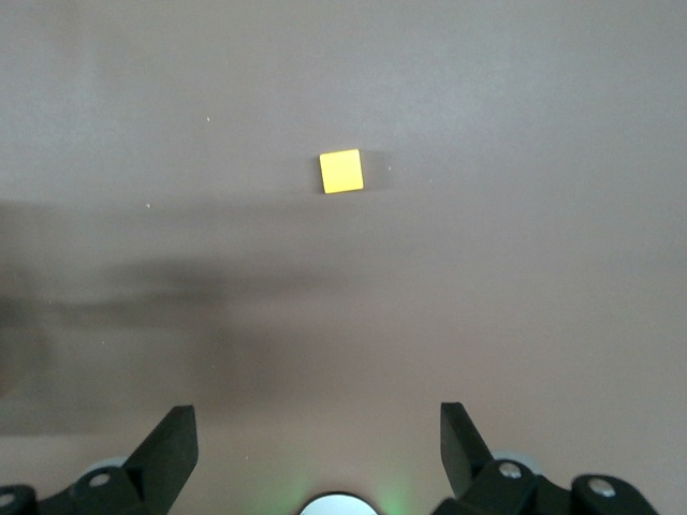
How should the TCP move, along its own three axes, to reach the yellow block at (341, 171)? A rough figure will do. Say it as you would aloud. Right nine millimetres, up one hundred twenty-nine millimetres and forward three hundred eighty-five millimetres.
